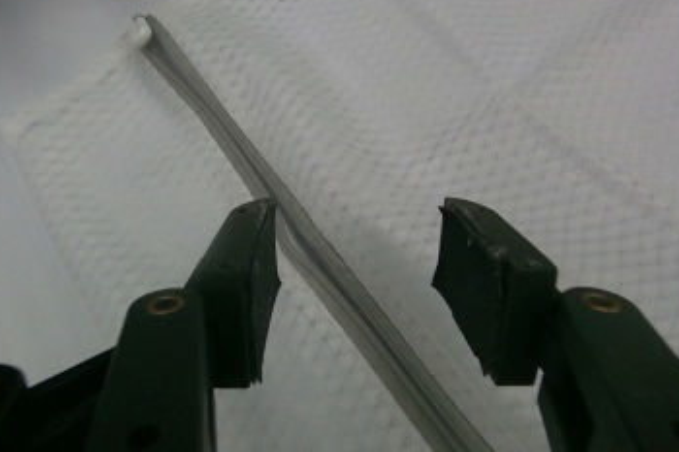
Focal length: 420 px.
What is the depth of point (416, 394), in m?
0.136
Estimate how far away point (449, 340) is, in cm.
14.0
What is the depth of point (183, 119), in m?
0.189
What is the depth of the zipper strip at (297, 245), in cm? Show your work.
Physical size ≈ 1.5 cm
Edge pixels: (286, 255), (318, 230)
Apparent size = √((318 - 286)² + (255 - 230)²) = 41 px
Depth = focal length × physical size / apparent size = 420 × 1.5 / 41 = 15.4 cm
